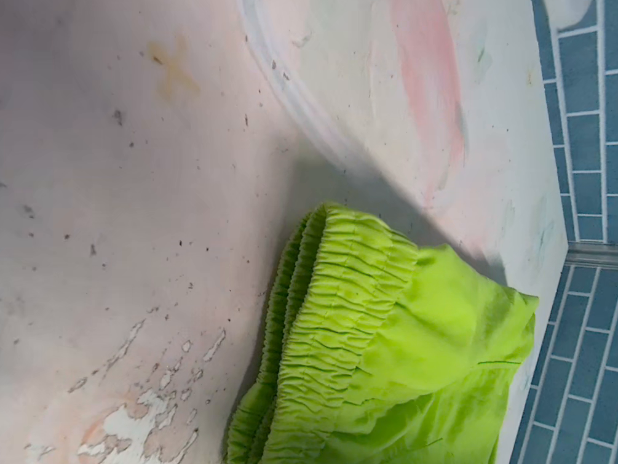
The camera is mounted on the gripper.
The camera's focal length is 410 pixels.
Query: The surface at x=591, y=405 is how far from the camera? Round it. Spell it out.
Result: Seventy-eight centimetres.
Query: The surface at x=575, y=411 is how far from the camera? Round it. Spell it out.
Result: Seventy-nine centimetres.
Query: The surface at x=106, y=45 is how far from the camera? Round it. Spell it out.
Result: Fourteen centimetres.
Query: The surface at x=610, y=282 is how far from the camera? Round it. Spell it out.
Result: Eighty-six centimetres.
